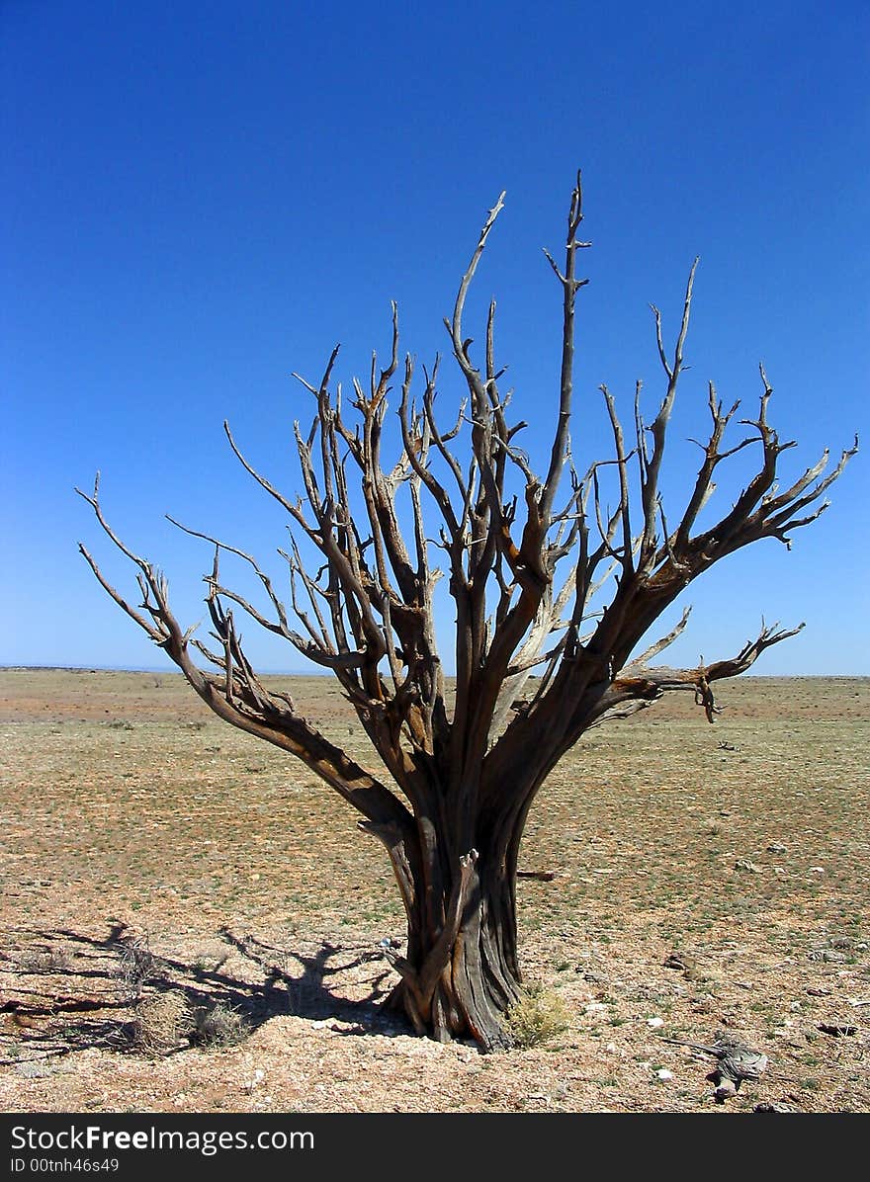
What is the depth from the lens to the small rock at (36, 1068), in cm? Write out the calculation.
Edges: (16, 1070), (51, 1068)
Actual span across the view ≈ 20.6 cm
Apparent span = sqrt((51 - 16)^2 + (1070 - 1068)^2) = 35 px
Focal length ≈ 870 px
Depth = focal length * actual span / apparent span = 870 * 20.6 / 35 = 512.1 cm
